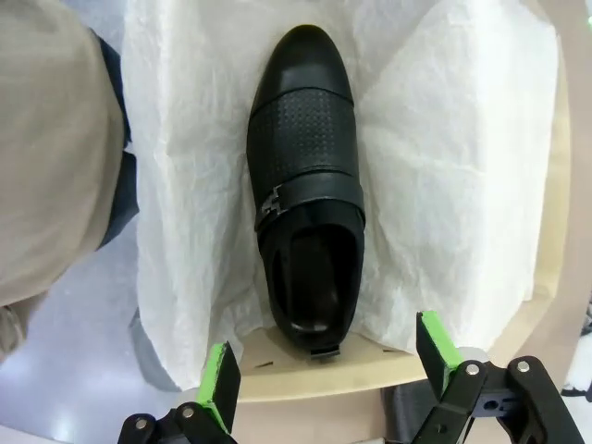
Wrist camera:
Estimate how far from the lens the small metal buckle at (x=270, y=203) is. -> Around 0.228 m
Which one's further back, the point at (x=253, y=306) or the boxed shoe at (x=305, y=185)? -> The point at (x=253, y=306)
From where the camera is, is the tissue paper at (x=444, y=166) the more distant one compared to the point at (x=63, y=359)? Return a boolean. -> False
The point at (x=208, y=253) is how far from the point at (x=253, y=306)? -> Around 0.100 m
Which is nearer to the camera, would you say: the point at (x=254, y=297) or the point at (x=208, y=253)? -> The point at (x=208, y=253)
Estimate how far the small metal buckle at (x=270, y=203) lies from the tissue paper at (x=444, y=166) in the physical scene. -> Around 0.127 m
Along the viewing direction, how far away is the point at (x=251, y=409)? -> Around 0.360 m
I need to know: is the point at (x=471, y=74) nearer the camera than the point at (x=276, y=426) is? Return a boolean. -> True
